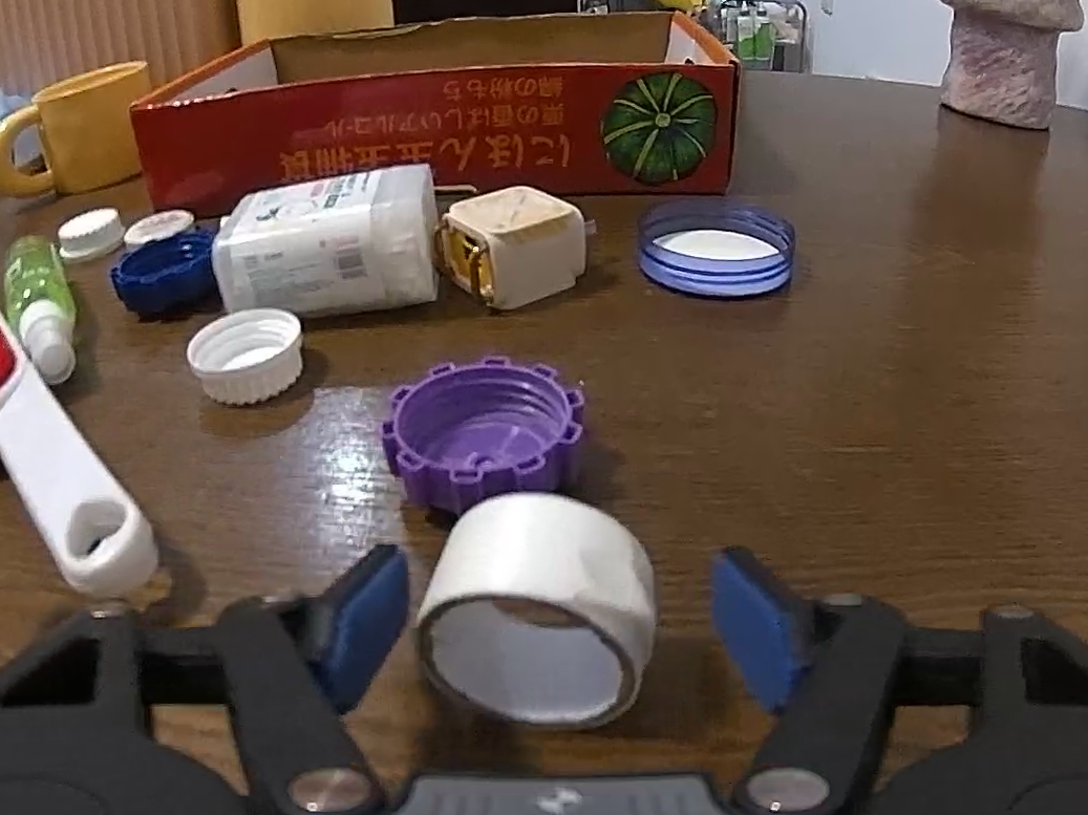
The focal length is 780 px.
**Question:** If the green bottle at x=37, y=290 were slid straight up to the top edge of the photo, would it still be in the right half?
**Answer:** no

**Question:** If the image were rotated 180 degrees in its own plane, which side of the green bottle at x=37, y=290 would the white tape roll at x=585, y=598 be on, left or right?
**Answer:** left

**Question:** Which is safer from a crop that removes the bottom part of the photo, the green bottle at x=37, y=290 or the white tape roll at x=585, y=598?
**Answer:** the green bottle

